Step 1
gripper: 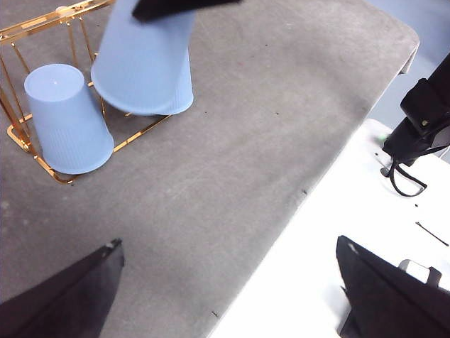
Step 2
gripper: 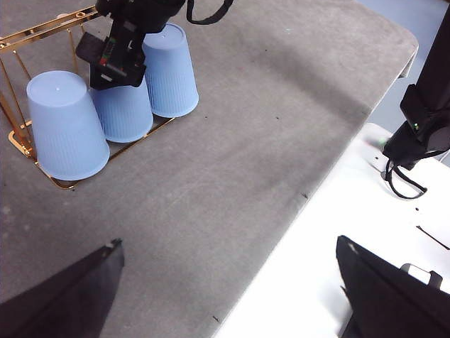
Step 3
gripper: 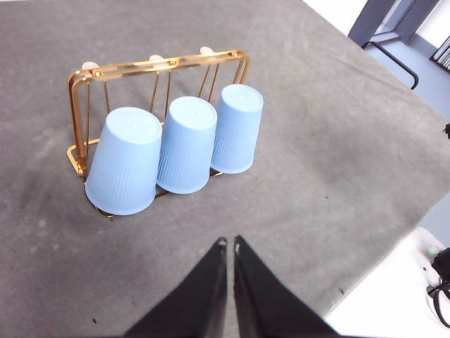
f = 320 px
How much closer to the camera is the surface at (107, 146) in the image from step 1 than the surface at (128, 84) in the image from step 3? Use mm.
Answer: 178
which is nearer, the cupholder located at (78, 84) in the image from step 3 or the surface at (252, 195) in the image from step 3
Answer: cupholder located at (78, 84) in the image from step 3
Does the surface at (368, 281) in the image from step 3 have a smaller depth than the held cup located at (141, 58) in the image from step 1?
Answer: no
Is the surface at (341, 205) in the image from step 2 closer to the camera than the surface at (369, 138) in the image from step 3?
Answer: yes
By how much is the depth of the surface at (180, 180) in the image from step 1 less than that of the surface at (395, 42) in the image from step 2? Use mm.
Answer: 331
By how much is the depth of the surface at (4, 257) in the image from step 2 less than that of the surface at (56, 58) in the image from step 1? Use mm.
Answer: 177
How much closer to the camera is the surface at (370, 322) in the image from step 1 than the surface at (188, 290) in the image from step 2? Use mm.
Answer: 297
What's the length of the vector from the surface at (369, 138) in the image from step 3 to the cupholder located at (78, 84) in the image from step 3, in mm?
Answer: 594
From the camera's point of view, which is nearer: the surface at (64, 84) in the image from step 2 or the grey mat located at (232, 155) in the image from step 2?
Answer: surface at (64, 84) in the image from step 2
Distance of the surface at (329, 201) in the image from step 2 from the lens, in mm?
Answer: 502
